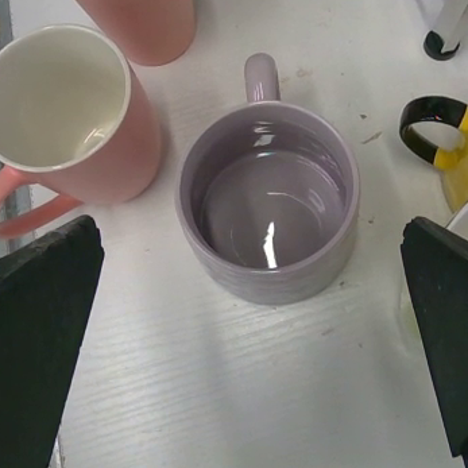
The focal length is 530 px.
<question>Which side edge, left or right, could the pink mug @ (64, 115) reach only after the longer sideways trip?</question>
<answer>right</answer>
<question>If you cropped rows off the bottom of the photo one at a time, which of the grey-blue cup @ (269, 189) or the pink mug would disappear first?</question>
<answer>the grey-blue cup</answer>
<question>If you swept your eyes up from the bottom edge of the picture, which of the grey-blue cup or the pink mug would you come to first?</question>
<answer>the grey-blue cup</answer>
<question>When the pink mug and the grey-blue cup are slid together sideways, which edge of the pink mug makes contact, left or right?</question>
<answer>right</answer>
